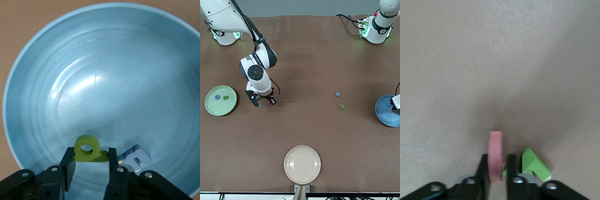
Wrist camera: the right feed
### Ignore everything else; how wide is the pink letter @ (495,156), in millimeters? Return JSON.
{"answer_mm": 11}

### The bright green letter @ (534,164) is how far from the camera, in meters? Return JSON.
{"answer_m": 0.156}

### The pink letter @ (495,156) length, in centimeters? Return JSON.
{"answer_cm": 3.9}

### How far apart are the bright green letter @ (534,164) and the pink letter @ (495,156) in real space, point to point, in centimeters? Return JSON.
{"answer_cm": 3.5}

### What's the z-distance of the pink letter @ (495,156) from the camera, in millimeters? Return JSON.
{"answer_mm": 141}

